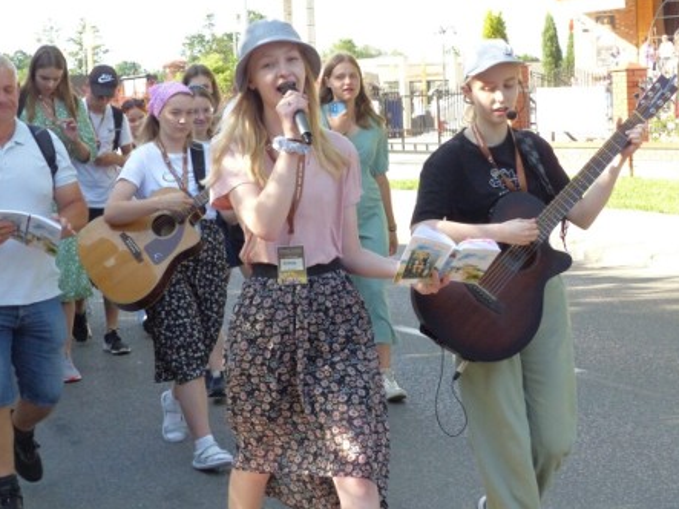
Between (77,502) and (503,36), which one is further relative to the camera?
(503,36)

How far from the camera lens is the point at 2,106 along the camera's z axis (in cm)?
616

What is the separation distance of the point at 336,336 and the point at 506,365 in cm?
62

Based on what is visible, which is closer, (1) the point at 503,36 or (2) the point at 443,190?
(2) the point at 443,190

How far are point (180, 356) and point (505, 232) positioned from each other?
2.89 m

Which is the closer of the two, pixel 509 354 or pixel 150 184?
pixel 509 354

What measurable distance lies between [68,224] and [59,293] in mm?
434

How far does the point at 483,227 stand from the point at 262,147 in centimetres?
78

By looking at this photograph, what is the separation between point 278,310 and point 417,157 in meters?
31.5

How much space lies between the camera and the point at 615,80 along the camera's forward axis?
2624 cm

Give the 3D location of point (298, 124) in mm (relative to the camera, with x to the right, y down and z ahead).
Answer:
(-120, -376, 4294)

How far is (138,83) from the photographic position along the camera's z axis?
32.2m

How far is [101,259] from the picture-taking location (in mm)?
7349

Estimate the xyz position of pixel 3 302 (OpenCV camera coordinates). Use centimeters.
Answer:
(-140, 20, 617)

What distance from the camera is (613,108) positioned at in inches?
1078

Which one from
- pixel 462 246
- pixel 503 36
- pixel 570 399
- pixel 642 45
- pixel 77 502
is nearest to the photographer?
pixel 462 246

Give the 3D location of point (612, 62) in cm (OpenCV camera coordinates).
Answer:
(728, -513, 3945)

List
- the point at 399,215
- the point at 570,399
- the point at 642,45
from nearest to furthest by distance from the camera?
1. the point at 570,399
2. the point at 399,215
3. the point at 642,45

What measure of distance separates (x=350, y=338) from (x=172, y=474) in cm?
289

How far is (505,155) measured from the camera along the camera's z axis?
16.5ft

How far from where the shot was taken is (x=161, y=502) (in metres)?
6.83

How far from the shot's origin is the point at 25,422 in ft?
22.2

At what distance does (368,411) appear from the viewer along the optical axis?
4.61 meters
